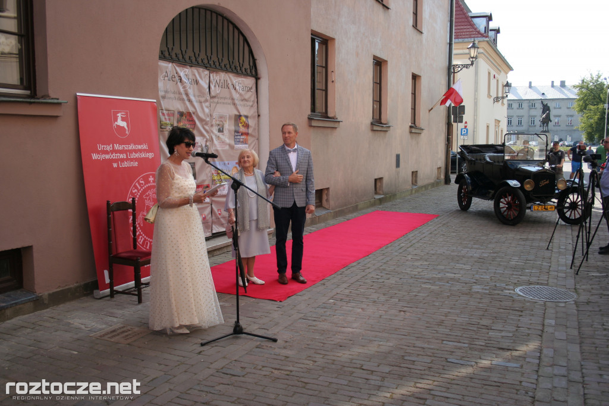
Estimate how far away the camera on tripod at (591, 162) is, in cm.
775.8
